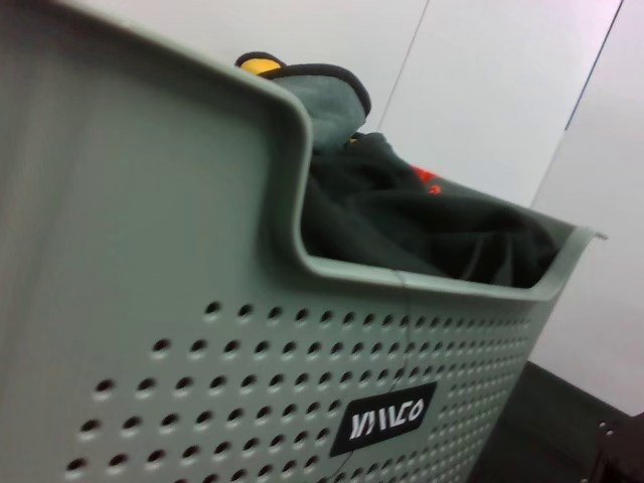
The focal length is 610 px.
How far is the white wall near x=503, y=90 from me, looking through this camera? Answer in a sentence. The white wall near x=503, y=90 lies at roughly 70.7cm from the camera.
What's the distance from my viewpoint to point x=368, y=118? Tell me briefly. From the lens, point x=368, y=118 is about 56.5cm away.
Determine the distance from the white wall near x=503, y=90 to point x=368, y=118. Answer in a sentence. The distance from the white wall near x=503, y=90 to point x=368, y=118 is 22.7cm.
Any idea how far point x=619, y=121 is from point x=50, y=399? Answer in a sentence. A straight line from point x=619, y=121 to point x=50, y=399 would be 85.9cm long.
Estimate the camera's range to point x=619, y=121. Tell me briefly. By my estimate, point x=619, y=121 is 82.6cm from the camera.
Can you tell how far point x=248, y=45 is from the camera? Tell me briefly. By my estimate, point x=248, y=45 is 44.4cm from the camera.
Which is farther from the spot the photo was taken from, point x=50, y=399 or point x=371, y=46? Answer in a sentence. Between point x=371, y=46 and point x=50, y=399, the one that lies farther from the camera is point x=371, y=46.
